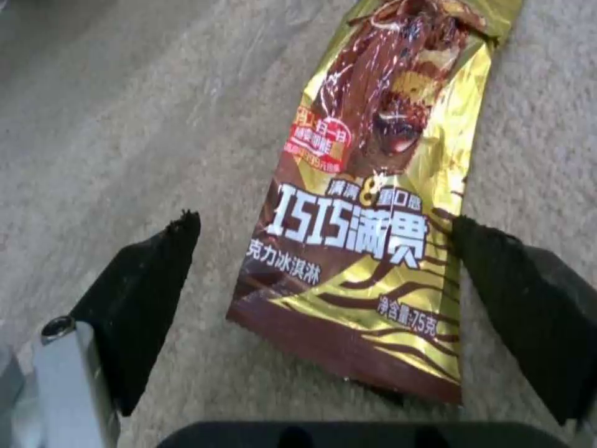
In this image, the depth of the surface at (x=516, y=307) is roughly 0.084 metres.
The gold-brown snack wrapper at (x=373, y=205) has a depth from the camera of 0.111 metres.
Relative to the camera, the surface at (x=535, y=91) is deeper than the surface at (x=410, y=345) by 0.027 metres.
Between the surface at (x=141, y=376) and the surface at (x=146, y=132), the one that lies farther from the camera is the surface at (x=146, y=132).
